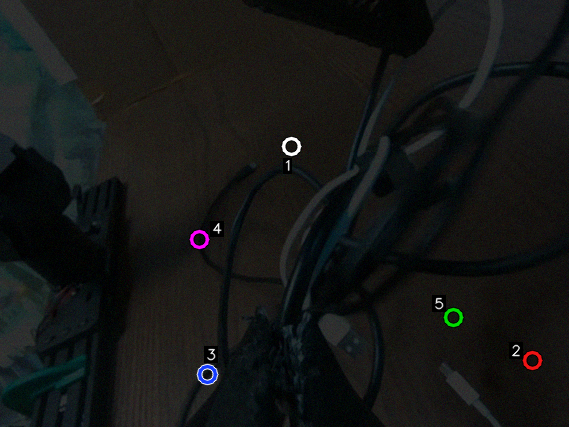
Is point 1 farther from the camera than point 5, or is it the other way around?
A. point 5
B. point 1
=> B.
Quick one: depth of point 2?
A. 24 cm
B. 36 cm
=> A.
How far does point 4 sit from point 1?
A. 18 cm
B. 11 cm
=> A.
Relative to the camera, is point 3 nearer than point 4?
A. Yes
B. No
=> A.
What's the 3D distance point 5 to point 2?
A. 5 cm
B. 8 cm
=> A.
